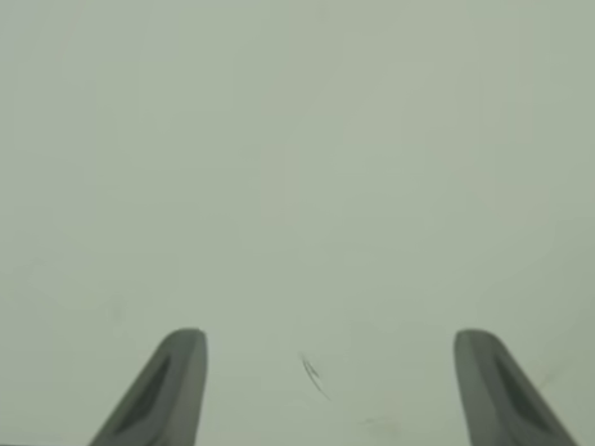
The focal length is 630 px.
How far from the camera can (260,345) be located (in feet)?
2.143

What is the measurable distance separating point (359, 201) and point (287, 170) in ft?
0.233

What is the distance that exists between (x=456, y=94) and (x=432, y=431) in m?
0.392

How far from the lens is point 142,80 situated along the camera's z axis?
0.539 metres

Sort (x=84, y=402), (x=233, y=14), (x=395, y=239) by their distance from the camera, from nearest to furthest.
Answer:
(x=233, y=14) → (x=395, y=239) → (x=84, y=402)

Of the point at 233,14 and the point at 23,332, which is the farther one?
the point at 23,332

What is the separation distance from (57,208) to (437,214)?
13.63 inches

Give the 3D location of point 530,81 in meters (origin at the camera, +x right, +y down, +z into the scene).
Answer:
(0.194, -0.118, 0.530)

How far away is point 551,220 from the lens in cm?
58.5

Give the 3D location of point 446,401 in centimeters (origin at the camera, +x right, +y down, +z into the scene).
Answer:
(16.9, 20.2, 68.7)

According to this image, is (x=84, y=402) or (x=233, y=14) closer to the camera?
(x=233, y=14)

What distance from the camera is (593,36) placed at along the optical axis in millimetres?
512

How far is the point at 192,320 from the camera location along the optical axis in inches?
25.20

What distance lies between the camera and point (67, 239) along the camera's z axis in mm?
603

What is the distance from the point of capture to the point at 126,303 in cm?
63.3

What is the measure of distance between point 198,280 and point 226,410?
0.563ft

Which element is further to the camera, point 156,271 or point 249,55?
point 156,271

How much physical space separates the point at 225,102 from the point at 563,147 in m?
0.295

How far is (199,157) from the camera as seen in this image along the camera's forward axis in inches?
22.26

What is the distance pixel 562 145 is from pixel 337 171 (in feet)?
0.655

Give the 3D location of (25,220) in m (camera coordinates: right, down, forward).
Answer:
(-0.247, -0.001, 0.596)

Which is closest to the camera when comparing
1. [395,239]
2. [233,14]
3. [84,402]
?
[233,14]

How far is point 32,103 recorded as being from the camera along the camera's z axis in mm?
550
